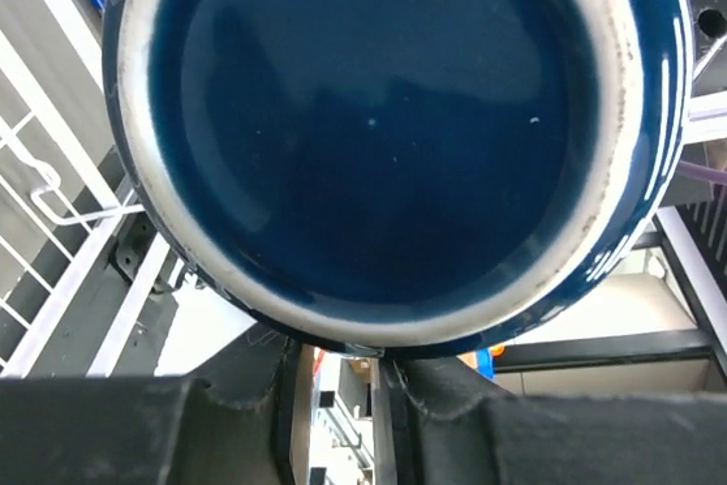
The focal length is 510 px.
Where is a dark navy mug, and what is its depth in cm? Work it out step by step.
Position in the image: (396, 123)
Edges: (115, 132), (680, 132)
Size in the image = 680 - 115 = 565 px
Physical size ≈ 8.7 cm
Depth = focal length * physical size / size in the image = 510 * 8.7 / 565 = 7.9 cm
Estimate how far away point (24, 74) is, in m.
0.308
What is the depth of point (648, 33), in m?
0.066
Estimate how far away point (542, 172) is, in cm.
8.0
